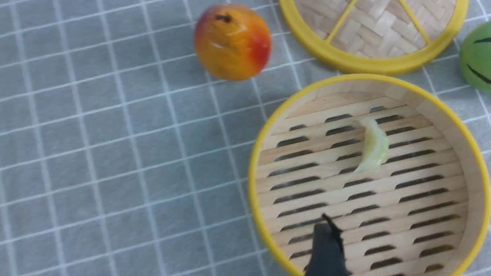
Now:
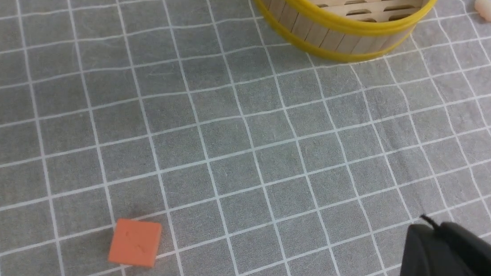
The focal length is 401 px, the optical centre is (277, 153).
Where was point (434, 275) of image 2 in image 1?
on the gripper
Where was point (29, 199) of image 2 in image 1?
out of view
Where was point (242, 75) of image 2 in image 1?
out of view
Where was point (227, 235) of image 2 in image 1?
out of view
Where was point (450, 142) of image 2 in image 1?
out of view
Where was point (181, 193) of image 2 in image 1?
out of view
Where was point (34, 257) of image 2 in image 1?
out of view
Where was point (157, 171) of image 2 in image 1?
out of view
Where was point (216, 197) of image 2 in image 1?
out of view
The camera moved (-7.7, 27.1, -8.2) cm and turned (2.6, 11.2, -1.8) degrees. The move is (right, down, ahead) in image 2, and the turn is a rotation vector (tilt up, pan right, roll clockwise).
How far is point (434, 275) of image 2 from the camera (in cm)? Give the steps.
Same point in image 1: it moves with the camera, so can't triangulate
Estimated depth ≈ 9.0 cm
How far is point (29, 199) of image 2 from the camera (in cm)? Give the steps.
Same point in image 1: out of view, so can't triangulate
Estimated depth ≈ 35.7 cm
